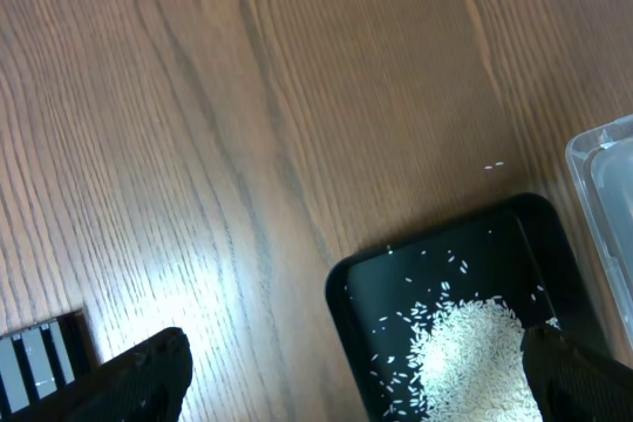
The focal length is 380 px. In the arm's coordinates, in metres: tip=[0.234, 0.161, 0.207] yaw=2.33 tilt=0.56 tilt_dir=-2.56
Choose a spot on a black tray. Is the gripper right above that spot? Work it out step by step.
Black tray: at (509, 240)
Where the gripper would land: (323, 277)
Gap right in the image: about 0.156 m
Gap up in the image: about 0.030 m
Image right, in the arm's axes = (cos(yaw), sin(yaw)) = (cos(2.33), sin(2.33)) = (-0.688, 0.725)
Image up, in the arm's axes = (-sin(yaw), cos(yaw)) = (-0.725, -0.688)
Move = gap right * image right + gap up * image up = 0.156 * (-0.688, 0.725) + 0.030 * (-0.725, -0.688) = (-0.129, 0.092) m
Target = tip + move = (0.234, 0.161) + (-0.129, 0.092) = (0.105, 0.253) m
Length of the move = sqrt((-0.129)^2 + 0.092^2) = 0.158 m
Lined up (within 0.02 m)? 0.158 >= 0.02, so no
